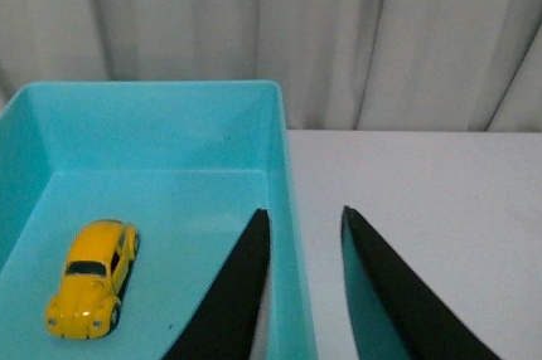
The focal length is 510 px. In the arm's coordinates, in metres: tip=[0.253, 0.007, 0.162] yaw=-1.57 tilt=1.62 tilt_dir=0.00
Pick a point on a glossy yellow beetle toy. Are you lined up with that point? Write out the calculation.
Glossy yellow beetle toy: at (95, 278)
Where the gripper would land if lowered straight down: below the picture
Gap right in the picture ≈ -0.117 m
Gap up in the picture ≈ 0.184 m
Picture right, in the arm's axes = (cos(yaw), sin(yaw)) = (cos(-1.57), sin(-1.57)) = (0.001, -1.000)
Picture up, in the arm's axes = (-sin(yaw), cos(yaw)) = (1.000, 0.001)
Move = gap right × picture right + gap up × picture up = -0.117 × (0.001, -1.000) + 0.184 × (1.000, 0.001) = (0.184, 0.117) m
Target = tip + move = (0.253, 0.007) + (0.184, 0.117) = (0.437, 0.124) m
Length of the move = √(0.184² + 0.117²) = 0.218 m
Lined up (within 0.02 m)? 0.218 ≥ 0.02, so no
